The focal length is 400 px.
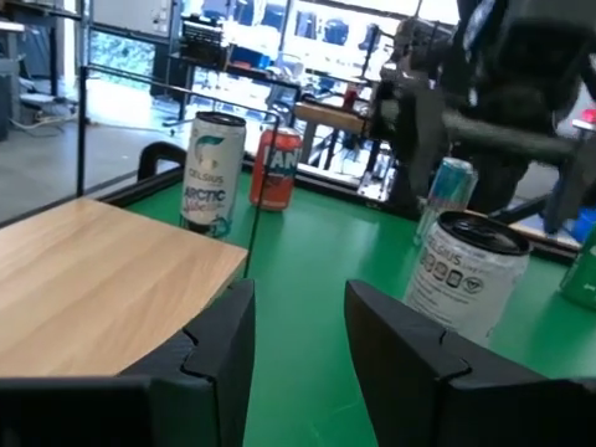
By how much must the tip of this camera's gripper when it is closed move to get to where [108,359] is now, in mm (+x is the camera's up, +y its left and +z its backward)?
(-63, 116, -124)

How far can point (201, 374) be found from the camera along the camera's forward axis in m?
0.058

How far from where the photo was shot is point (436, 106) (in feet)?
0.938

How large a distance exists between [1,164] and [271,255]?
10.726 feet

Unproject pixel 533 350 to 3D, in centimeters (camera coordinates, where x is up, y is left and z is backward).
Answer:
(-13.9, -25.6, -46.0)

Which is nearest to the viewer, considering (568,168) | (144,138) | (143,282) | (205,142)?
(568,168)

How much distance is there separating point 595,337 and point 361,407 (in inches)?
14.69

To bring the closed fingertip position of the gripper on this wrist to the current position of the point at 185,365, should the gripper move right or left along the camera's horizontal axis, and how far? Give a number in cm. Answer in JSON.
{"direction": "left", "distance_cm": 1.8}

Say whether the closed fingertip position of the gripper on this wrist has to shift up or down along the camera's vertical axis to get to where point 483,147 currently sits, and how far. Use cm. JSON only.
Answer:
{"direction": "up", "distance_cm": 7.4}

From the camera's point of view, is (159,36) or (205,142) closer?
(205,142)

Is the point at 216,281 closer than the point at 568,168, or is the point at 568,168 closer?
the point at 568,168

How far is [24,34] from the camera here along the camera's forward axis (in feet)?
11.841

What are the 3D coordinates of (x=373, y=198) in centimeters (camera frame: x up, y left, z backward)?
(4.9, -14.3, -79.4)

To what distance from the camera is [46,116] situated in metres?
4.041

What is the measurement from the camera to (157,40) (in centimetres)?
418.6

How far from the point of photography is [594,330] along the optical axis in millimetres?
534

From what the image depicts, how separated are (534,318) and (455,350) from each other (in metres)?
0.543

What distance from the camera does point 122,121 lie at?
429.0cm

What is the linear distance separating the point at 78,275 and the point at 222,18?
396.4cm

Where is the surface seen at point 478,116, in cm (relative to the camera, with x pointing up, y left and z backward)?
(7.5, -12.6, -29.4)

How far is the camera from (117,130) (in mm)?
4185

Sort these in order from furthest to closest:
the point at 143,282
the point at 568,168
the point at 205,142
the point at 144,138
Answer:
the point at 144,138 → the point at 205,142 → the point at 143,282 → the point at 568,168

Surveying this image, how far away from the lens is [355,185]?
850mm

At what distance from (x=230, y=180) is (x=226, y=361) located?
369 mm

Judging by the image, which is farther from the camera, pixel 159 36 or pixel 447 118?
pixel 159 36

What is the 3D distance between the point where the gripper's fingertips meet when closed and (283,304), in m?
0.319

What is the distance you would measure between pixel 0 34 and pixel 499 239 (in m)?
4.535
